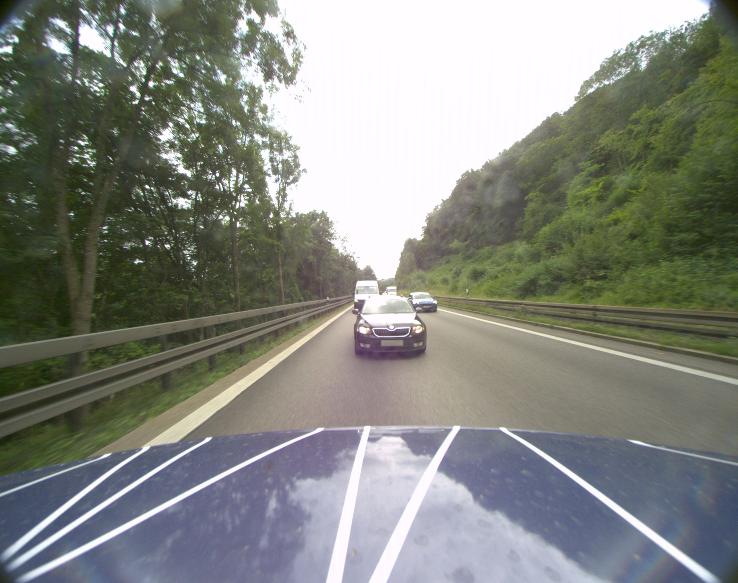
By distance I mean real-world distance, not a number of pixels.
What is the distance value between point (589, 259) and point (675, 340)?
8.88 m

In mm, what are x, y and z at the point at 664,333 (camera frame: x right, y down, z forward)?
(7318, 1053, 6607)

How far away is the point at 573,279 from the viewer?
1502 centimetres

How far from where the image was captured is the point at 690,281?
8.63 m

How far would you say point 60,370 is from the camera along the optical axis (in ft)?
9.12

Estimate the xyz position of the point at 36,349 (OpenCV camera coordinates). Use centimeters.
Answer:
(-897, 156, 704)

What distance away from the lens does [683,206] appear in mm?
10036

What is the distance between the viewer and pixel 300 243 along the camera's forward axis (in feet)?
100

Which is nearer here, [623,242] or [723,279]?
[723,279]

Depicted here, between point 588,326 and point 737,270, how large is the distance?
13.7 ft

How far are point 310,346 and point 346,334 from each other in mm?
2274

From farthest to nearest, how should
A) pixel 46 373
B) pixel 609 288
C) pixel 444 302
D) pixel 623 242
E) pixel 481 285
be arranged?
pixel 481 285
pixel 444 302
pixel 623 242
pixel 609 288
pixel 46 373

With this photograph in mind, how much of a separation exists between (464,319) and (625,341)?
24.6 feet

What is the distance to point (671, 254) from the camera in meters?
10.3

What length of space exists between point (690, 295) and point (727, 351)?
14.6 ft

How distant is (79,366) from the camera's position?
2.97m

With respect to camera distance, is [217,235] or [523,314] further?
[217,235]

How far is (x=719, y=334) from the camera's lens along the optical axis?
5.66 m

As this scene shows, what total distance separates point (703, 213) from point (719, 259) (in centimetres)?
166

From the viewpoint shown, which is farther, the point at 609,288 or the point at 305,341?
the point at 609,288

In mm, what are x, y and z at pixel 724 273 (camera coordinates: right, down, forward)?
(10747, -545, 8087)

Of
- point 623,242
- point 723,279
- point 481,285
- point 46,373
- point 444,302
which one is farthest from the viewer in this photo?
point 481,285

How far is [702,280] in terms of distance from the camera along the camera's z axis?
27.2ft
